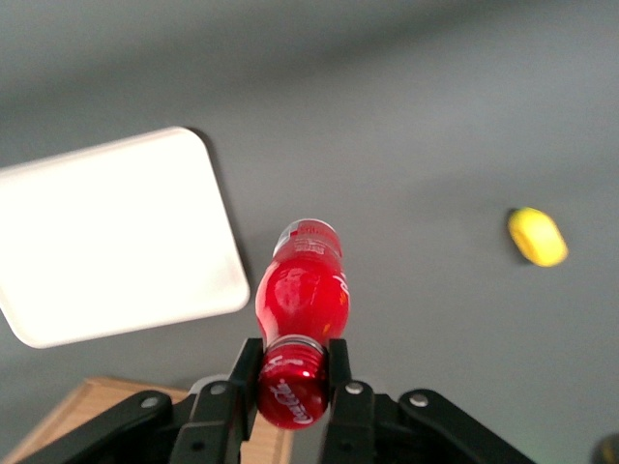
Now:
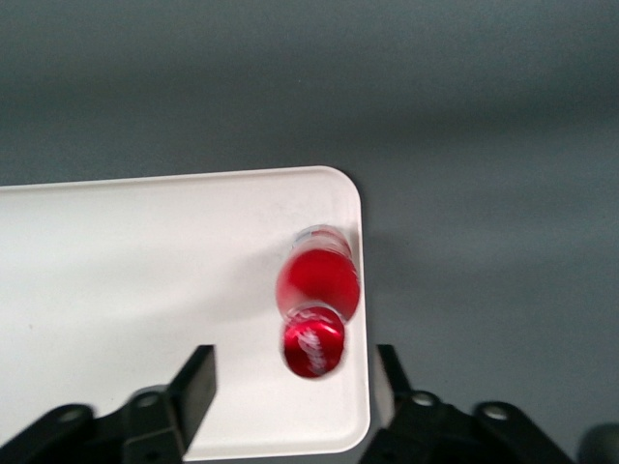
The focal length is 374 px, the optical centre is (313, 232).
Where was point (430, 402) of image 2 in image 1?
on the gripper
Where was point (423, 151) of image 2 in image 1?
[241, 106]
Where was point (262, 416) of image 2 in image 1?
[181, 295]
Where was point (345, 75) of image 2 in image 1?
[177, 63]
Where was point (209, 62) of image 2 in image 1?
[88, 70]
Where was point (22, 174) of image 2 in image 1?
out of view
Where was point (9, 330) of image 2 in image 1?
[16, 263]
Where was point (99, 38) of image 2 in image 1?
[13, 65]
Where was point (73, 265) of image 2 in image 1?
[42, 217]
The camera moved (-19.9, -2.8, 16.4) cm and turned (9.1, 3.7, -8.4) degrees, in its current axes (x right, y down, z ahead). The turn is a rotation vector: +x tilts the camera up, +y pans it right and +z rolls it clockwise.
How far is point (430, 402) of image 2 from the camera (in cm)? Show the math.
Match in image 1: it moves with the camera, so can't triangulate
Depth by eye ≈ 10.0 cm
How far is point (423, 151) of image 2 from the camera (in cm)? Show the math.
Match in image 1: (241, 106)
Lens distortion: small
Corrected for the turn = (241, 106) rotated by (-9.1, -3.7, 8.4) degrees = (234, 157)
Disparity in x = 234 - 423 = -189 px
Pixels from centre = 234 - 313 = -79 px
Depth = (focal length × move right - pixels from centre × move ahead) / disparity = (374 × (-19.9) - (-79) × 16.4) / (-189) = (-7442.6 - (-1295.6)) / (-189) = -6147 / (-189) = 32.5 cm
